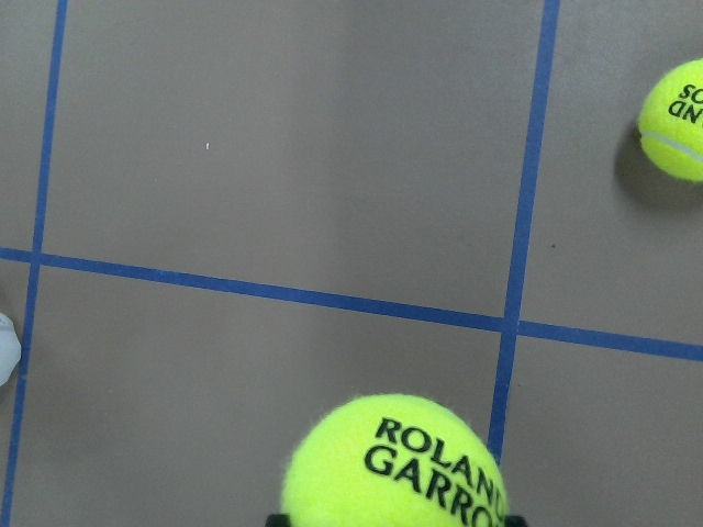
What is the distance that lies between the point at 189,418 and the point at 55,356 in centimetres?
13.6

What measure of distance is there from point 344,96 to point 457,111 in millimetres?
84

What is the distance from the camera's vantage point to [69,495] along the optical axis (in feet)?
1.40

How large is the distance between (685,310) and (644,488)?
11.7 centimetres

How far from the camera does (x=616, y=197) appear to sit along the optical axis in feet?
1.08

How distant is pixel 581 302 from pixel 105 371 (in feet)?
1.22

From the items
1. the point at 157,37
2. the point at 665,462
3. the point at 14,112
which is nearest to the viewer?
the point at 665,462

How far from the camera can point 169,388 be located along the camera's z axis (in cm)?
40.6

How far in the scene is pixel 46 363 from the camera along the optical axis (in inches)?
17.10

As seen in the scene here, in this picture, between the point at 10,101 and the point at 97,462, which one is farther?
the point at 10,101

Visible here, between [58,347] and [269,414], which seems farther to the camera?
[58,347]

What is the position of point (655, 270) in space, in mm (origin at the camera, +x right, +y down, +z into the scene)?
(195, 6, 324)

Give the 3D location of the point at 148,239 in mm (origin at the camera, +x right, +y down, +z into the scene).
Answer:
(-165, -18, 413)

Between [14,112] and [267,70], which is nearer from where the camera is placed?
[267,70]

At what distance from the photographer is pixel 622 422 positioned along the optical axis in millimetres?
327

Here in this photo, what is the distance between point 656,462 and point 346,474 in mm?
280

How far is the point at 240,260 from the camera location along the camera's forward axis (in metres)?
0.39

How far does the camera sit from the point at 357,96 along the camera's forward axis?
0.37m

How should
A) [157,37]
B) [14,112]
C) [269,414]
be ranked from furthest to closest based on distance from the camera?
1. [14,112]
2. [157,37]
3. [269,414]

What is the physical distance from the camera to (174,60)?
1.346 feet

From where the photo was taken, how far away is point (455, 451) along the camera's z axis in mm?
138

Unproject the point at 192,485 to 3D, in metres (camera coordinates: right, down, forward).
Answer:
(-0.125, 0.177, 0.399)

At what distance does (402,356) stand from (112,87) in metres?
0.33
